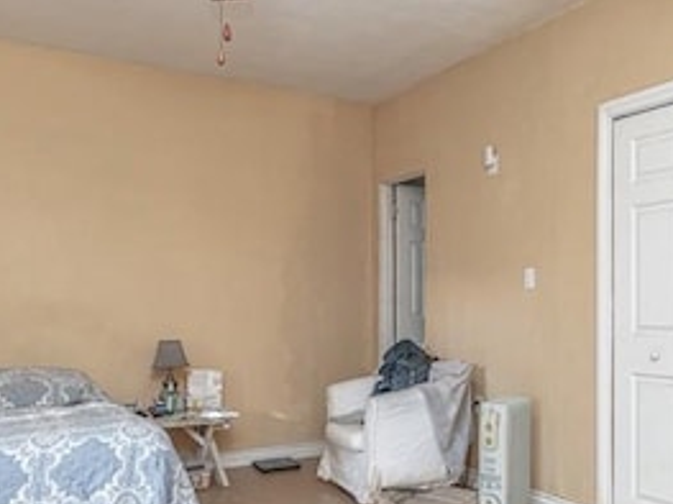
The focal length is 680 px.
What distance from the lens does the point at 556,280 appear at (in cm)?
354

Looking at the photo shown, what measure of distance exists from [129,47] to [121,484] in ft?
9.12

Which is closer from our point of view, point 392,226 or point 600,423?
point 600,423

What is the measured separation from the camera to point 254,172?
16.7 feet

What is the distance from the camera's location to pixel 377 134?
546 centimetres

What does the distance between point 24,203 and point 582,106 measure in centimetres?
327

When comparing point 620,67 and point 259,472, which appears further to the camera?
point 259,472

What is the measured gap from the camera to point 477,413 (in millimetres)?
3934

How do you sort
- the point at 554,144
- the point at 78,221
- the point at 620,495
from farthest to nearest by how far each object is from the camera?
the point at 78,221 → the point at 554,144 → the point at 620,495

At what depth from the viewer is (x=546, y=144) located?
3674 mm

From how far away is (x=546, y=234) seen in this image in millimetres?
3633

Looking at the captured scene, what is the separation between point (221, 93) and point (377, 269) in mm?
1679

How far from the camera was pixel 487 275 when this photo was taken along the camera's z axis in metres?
4.07

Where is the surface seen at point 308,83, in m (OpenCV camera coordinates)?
(-0.15, -1.15, 5.02)

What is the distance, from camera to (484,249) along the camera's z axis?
13.5 ft

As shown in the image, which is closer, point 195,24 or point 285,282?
point 195,24

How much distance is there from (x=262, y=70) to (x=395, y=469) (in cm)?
275

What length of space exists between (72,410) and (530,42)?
3068mm

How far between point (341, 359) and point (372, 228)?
3.44ft

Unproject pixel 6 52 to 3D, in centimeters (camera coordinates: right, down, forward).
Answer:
(-188, -113, 445)

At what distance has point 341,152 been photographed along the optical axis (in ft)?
17.7

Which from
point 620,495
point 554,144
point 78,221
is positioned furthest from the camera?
point 78,221

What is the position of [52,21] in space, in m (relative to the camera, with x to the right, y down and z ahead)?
(-1.49, -1.21, 4.10)
